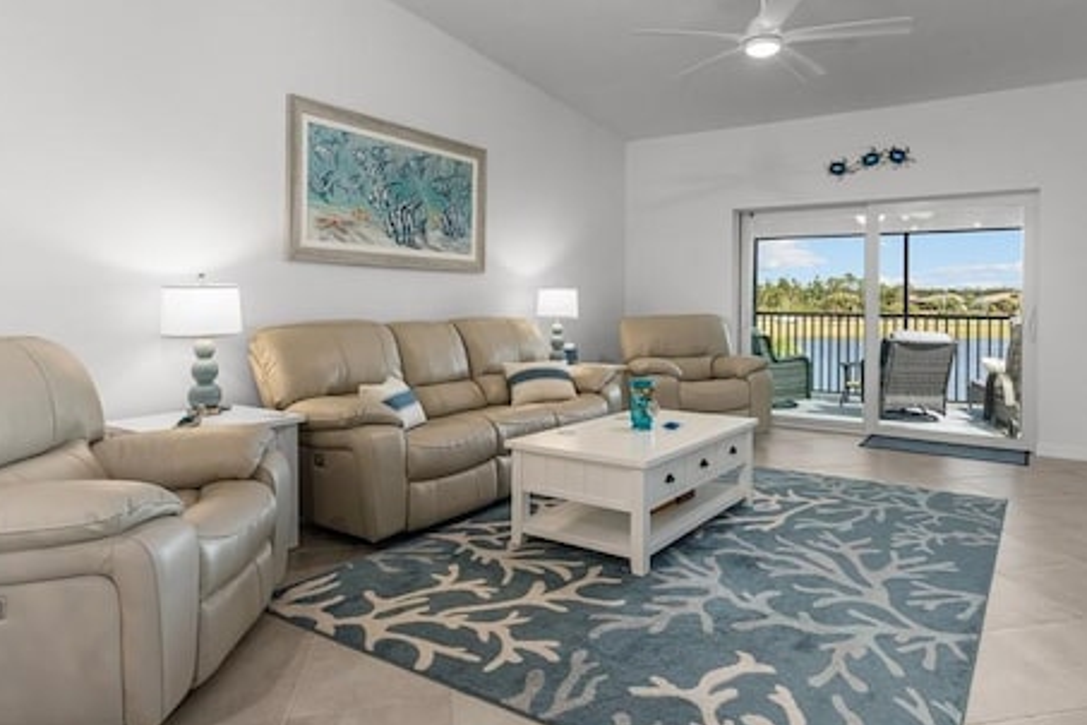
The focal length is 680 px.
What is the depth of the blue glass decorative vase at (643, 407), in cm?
325.2
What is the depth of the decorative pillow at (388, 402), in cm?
333.5
